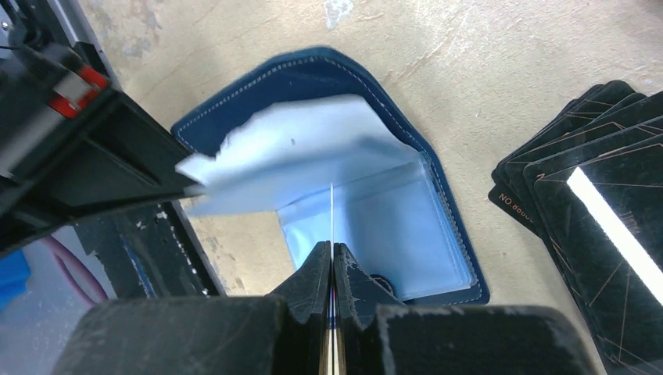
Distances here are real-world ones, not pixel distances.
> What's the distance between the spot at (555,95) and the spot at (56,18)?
Straight line: 15.2 inches.
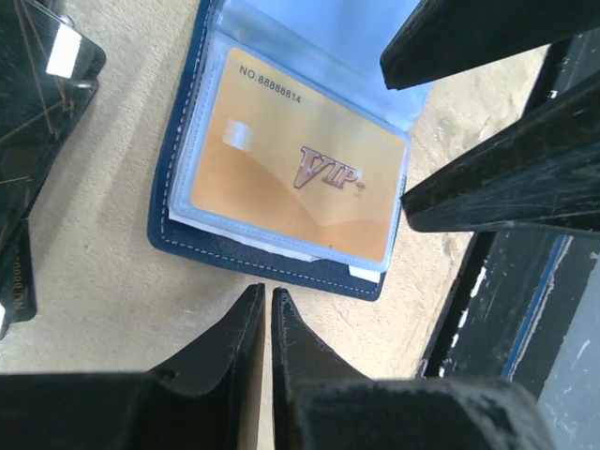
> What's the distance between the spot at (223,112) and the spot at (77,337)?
Straight line: 3.7 inches.
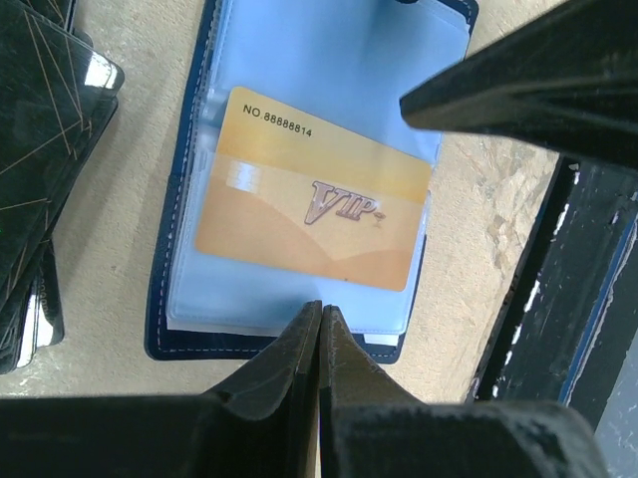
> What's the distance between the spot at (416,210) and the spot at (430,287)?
Straight line: 2.0 inches.
